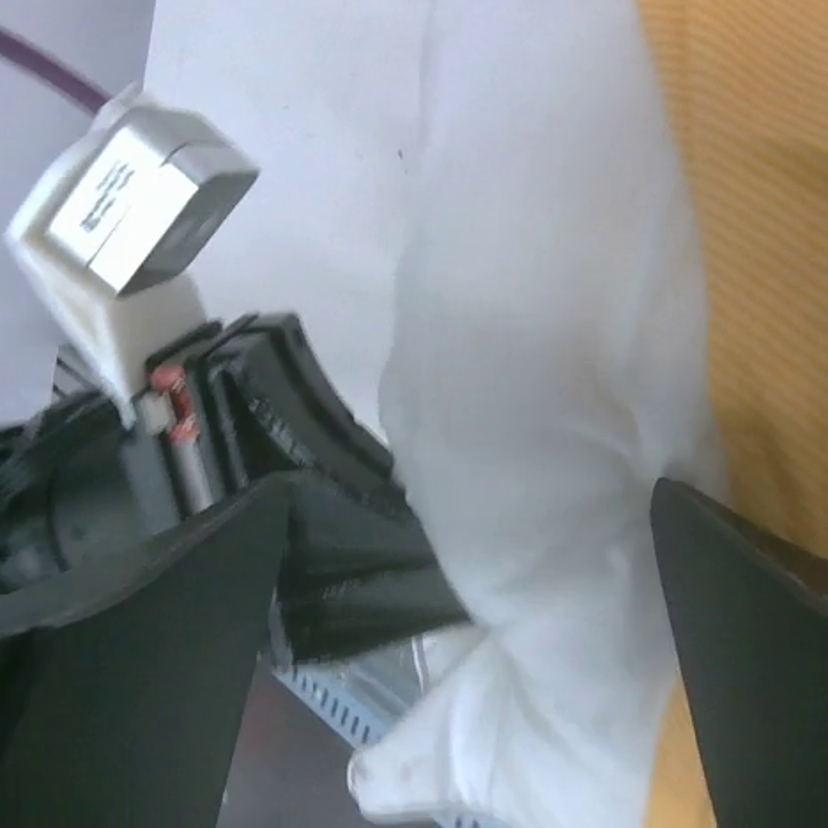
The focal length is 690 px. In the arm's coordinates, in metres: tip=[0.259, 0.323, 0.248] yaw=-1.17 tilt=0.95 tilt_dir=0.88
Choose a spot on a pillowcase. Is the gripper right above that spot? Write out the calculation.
Pillowcase: pixel (567, 315)
Where the gripper would land: (506, 481)
Gap right in the image ≈ 0.016 m
Gap up in the image ≈ 0.039 m
Image right, in the arm's axes = (cos(yaw), sin(yaw)) = (cos(-1.17), sin(-1.17)) = (0.390, -0.921)
Image up, in the arm's axes = (-sin(yaw), cos(yaw)) = (0.921, 0.390)
Move = gap right * image right + gap up * image up = 0.016 * (0.390, -0.921) + 0.039 * (0.921, 0.390) = (0.042, 0.000) m
New position = tip + move = (0.259, 0.323) + (0.042, 0.000) = (0.301, 0.323) m
Distance to move = sqrt(0.042^2 + 0.000^2) = 0.042 m
Lined up (within 0.02 m)? 0.042 >= 0.02, so no
